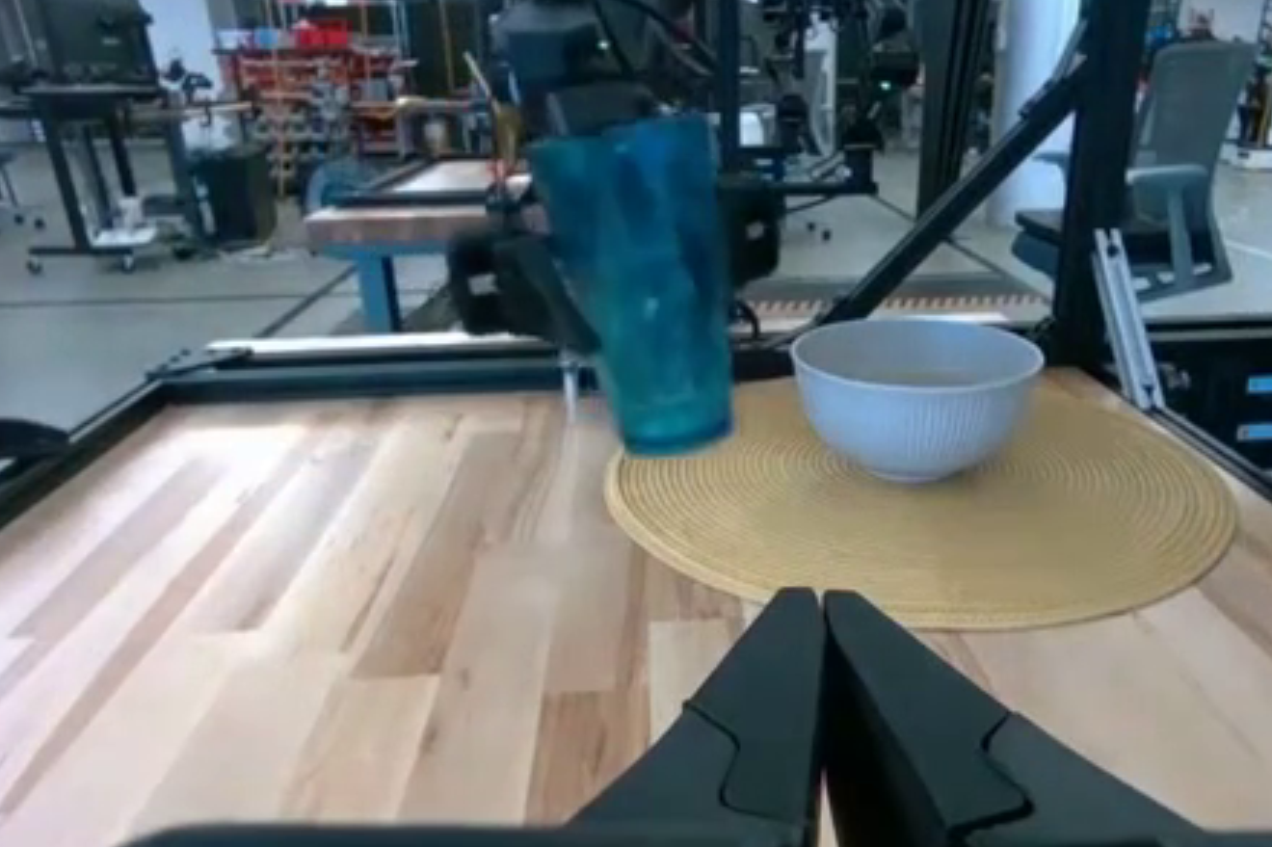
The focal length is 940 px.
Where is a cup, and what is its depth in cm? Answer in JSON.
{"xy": [628, 177], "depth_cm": 42.7}
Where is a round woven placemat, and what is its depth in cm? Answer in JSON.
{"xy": [1082, 524], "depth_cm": 52.5}
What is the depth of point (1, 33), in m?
4.193
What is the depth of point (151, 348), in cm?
328.1
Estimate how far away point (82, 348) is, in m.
3.315
